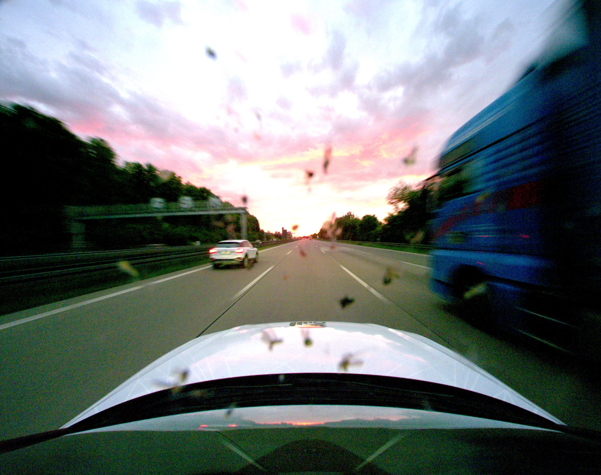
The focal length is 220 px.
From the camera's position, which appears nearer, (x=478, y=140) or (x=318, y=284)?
(x=478, y=140)

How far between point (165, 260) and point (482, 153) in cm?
1259

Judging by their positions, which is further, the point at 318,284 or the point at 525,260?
the point at 318,284

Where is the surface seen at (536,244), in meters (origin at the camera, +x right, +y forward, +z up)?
(2.76, 2.68, -0.09)

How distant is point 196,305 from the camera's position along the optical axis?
5151 millimetres

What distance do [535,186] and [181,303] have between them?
661cm

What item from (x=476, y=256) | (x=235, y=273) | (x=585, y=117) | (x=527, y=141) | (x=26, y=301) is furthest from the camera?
(x=235, y=273)

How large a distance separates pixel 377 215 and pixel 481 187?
50.4 m

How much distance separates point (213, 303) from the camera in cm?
522

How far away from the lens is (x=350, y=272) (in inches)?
382

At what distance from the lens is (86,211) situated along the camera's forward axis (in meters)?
31.7

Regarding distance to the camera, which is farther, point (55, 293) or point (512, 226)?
point (55, 293)

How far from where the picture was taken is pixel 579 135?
2245 mm

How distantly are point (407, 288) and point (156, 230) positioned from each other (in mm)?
57383

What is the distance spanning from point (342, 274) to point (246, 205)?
80.8 ft

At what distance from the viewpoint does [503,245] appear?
10.3ft

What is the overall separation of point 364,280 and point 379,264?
189 inches

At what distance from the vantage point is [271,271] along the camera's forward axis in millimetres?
10346

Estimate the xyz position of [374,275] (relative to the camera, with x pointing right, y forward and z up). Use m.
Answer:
(2.71, 8.69, -1.50)

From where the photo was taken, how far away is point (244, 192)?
1192 inches

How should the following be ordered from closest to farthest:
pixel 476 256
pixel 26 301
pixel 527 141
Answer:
pixel 527 141, pixel 476 256, pixel 26 301

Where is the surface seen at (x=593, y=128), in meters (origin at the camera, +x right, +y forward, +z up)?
(2.76, 2.15, 1.01)

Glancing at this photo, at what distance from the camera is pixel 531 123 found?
2.73m
